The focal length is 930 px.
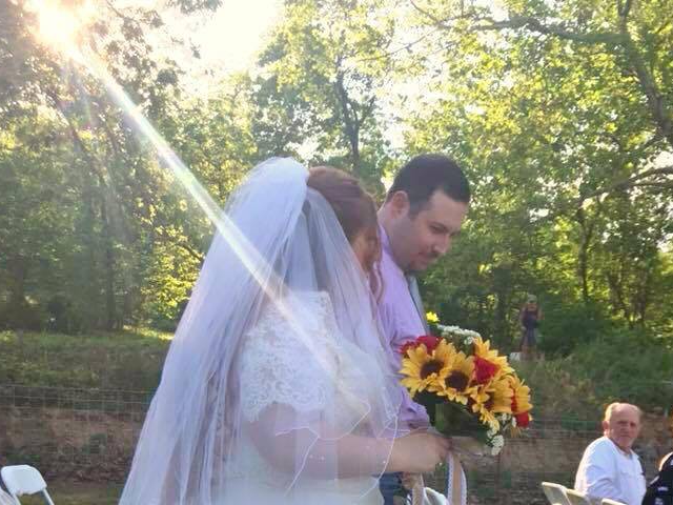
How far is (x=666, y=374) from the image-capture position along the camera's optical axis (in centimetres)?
1208

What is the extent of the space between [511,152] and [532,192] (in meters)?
0.68

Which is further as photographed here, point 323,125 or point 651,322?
point 323,125

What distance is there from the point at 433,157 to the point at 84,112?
874 centimetres

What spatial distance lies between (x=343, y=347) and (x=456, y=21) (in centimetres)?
1280

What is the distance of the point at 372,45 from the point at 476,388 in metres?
12.8

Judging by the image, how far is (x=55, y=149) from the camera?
11.8m

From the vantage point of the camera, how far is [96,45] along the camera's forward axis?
10.6m

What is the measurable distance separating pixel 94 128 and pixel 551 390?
6.36m

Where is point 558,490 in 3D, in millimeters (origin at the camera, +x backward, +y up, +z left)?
(-6040, -1554, -1451)

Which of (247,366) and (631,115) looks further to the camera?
(631,115)

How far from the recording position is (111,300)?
803 inches

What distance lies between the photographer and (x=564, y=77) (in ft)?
44.2

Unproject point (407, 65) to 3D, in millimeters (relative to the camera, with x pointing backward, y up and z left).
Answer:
(-14500, 2916, -1109)

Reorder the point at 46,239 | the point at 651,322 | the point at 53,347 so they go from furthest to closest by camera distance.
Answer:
the point at 651,322 > the point at 46,239 > the point at 53,347

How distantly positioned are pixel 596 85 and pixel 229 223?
12.1 meters

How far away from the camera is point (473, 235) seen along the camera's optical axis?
46.7ft

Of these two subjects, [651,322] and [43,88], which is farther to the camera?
[651,322]

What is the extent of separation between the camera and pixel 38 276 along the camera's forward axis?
22.1m

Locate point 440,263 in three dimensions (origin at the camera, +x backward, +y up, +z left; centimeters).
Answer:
(-1558, -19, -174)

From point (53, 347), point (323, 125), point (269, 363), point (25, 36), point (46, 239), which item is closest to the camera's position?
point (269, 363)

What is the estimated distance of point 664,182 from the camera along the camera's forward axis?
14.5 metres

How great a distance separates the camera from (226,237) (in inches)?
88.5
